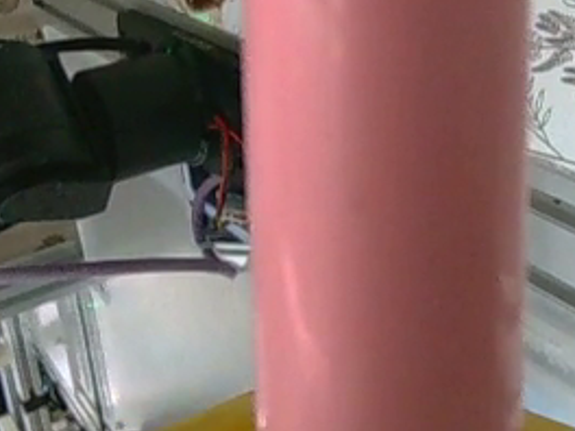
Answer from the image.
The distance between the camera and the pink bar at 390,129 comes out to 3.9 cm.
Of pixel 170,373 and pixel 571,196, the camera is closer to pixel 571,196.
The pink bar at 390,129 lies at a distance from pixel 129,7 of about 52.5 cm.
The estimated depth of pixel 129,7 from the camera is 53.7 cm.
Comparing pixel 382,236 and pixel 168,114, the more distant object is pixel 168,114.
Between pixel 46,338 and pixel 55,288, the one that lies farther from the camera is pixel 46,338.
